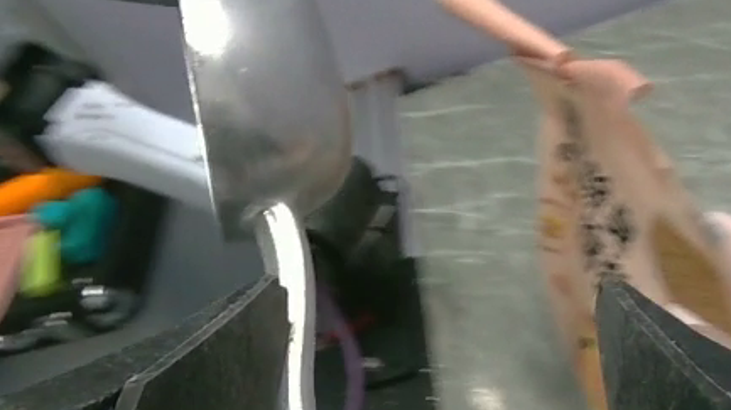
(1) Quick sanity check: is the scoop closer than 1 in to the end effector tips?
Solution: no
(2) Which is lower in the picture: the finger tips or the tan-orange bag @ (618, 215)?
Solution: the finger tips
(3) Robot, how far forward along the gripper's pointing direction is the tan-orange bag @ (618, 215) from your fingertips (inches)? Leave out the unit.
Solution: 4.8
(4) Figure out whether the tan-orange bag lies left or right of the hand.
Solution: right
